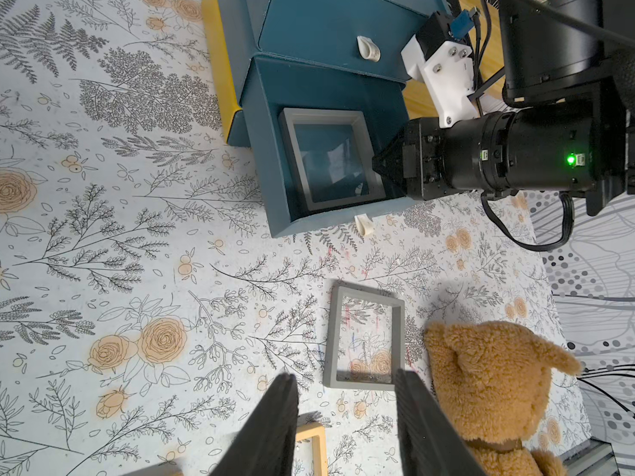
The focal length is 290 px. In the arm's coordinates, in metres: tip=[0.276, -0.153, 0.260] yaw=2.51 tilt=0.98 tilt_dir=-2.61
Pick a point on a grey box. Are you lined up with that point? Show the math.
Grey box: at (365, 340)
Where the gripper would land, going straight down: (219, 361)
Error right in the picture ≈ 0.179 m
Error up in the picture ≈ 0.021 m
Picture right, in the arm's axes = (cos(yaw), sin(yaw)) = (cos(2.51), sin(2.51)) = (-0.807, 0.590)
Picture up, in the arm's axes = (-sin(yaw), cos(yaw)) = (-0.590, -0.807)
Move = error right · picture right + error up · picture up = 0.179 · (-0.807, 0.590) + 0.021 · (-0.590, -0.807) = (-0.157, 0.089) m
Target = tip + move = (0.276, -0.153) + (-0.157, 0.089) = (0.119, -0.064) m
Length of the move = √((-0.157)² + 0.089²) = 0.180 m
Lined up (within 0.02 m)? 0.180 ≥ 0.02, so no
